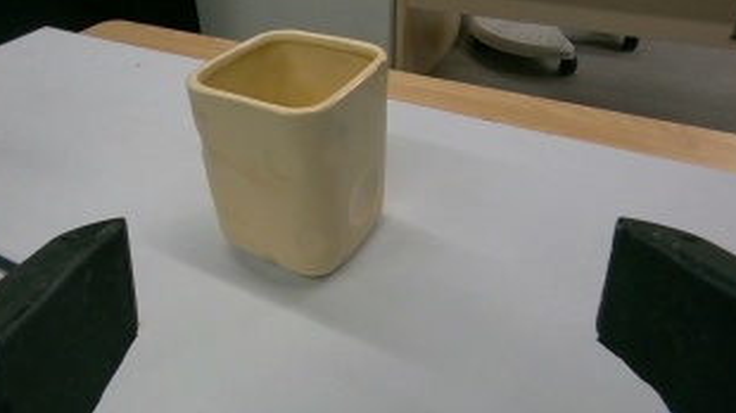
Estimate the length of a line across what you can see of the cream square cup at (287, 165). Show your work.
True size ≈ 13.3 cm
Endpoints: (287, 32), (287, 269)
Apparent size = 269 - 32 = 237 px
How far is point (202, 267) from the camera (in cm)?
30.3
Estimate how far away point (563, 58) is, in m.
1.72
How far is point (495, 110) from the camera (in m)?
0.46
